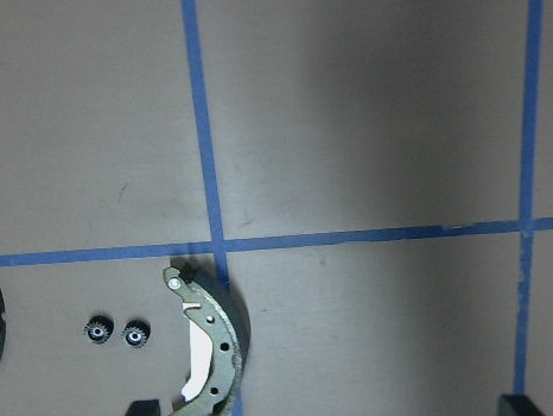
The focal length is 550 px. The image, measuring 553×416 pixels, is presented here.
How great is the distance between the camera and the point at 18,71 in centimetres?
41.2

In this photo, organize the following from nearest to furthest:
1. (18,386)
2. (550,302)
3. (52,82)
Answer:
1. (52,82)
2. (550,302)
3. (18,386)

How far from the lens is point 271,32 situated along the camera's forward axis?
0.395 meters

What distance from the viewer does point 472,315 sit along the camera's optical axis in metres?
0.446

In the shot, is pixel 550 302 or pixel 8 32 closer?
pixel 8 32

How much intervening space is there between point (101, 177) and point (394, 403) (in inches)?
12.15

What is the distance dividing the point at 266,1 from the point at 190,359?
0.964 feet

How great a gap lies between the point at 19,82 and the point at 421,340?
37.5 centimetres

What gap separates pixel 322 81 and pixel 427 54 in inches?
3.06

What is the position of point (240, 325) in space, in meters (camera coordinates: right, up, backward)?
(-0.029, -0.094, -0.444)

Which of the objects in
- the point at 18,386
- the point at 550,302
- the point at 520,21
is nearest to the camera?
the point at 520,21

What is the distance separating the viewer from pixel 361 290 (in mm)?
445

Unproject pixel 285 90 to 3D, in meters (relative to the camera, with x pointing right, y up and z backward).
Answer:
(0.007, 0.086, -0.406)

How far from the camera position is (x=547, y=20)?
38.4 cm

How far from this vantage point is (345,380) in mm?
468

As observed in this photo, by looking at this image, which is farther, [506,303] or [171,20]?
[506,303]

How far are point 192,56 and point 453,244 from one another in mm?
245

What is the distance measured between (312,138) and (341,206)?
0.057 metres

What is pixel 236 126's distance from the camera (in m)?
0.415

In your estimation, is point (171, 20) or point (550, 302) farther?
point (550, 302)

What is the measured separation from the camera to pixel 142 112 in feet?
1.363

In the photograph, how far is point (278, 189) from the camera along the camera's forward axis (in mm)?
427

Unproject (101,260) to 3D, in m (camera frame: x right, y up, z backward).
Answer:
(-0.143, -0.043, -0.450)
